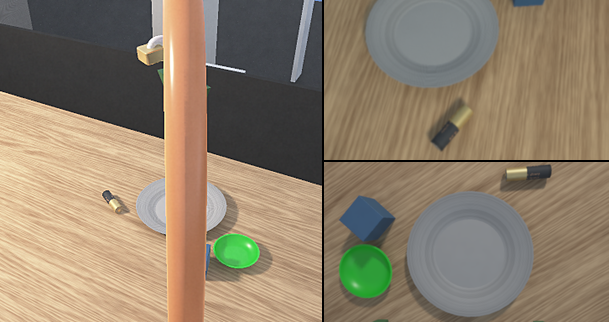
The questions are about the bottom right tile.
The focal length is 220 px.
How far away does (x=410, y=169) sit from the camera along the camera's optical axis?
1.222 feet

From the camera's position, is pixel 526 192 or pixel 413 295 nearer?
pixel 526 192

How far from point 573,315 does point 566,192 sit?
0.212 meters

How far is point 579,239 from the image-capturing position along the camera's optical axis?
0.367 metres

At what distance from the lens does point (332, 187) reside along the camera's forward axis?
383mm

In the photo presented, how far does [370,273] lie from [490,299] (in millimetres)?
217

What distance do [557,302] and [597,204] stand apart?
0.592 ft

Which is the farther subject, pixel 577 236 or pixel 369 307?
pixel 369 307

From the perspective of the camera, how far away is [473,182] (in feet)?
1.209

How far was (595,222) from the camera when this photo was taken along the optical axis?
363 mm

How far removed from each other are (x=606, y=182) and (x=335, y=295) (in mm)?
512

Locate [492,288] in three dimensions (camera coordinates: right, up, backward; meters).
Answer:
(0.045, -0.081, -0.374)

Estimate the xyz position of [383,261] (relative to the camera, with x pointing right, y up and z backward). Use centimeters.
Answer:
(-14.7, -3.4, -38.4)

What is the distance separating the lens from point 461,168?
36.8 centimetres

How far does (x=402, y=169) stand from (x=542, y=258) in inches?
11.22

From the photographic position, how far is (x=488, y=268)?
37.6cm

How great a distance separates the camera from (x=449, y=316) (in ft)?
1.284

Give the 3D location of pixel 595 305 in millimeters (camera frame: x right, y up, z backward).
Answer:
(223, -110, -375)

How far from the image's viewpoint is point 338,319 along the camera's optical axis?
404mm

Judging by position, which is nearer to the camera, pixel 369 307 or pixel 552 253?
pixel 552 253

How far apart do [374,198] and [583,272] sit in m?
0.383
